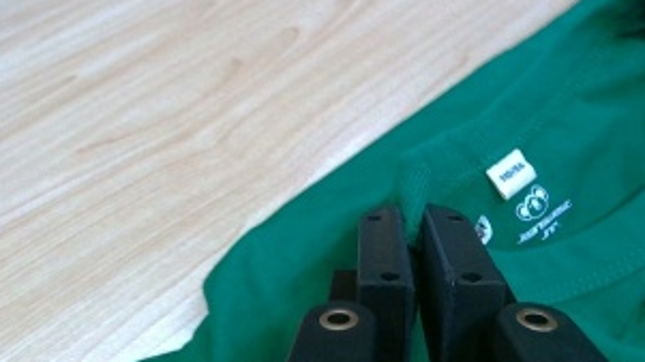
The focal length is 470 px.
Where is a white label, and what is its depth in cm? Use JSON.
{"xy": [511, 174], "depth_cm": 14.8}
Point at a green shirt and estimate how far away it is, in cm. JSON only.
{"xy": [594, 163], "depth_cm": 16.0}
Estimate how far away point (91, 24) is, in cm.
29.5
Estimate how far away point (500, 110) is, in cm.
15.3
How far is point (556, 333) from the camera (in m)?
0.065
